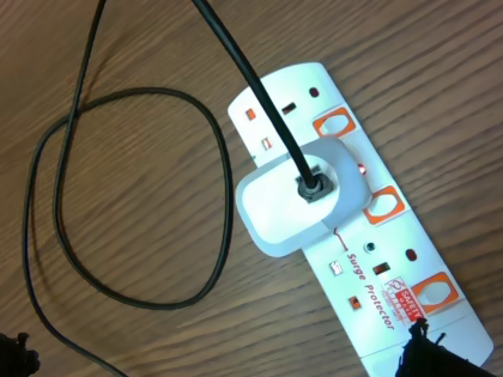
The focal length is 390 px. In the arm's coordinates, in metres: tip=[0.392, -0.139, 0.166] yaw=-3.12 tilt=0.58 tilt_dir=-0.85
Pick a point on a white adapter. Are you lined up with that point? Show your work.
White adapter: pixel (296, 205)
Spot straight below the gripper: (312, 272)
Gap right in the image ~ -0.004 m
Gap up in the image ~ 0.039 m
Image right, in the arm's axes = (cos(yaw), sin(yaw)) = (cos(-3.12), sin(-3.12)) = (-1.000, -0.022)
Image up, in the arm's axes = (-sin(yaw), cos(yaw)) = (0.022, -1.000)
Move = gap right * image right + gap up * image up = -0.004 * (-1.000, -0.022) + 0.039 * (0.022, -1.000) = (0.005, -0.039) m
Target = tip + move = (0.392, -0.139) + (0.005, -0.039) = (0.397, -0.178) m
Length of the move = sqrt(0.005**2 + (-0.039)**2) = 0.039 m
Lined up (within 0.02 m)? 0.039 >= 0.02, so no
